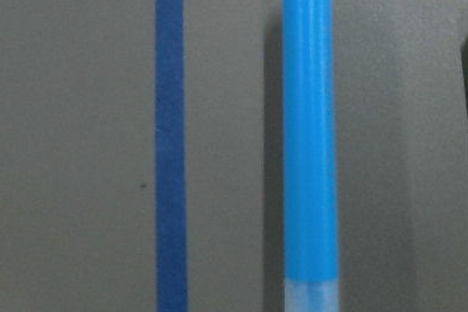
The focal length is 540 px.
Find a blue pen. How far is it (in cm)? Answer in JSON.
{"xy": [311, 241], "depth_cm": 15.1}
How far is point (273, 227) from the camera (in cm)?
17.4
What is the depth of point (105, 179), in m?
0.179
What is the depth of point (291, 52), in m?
0.165
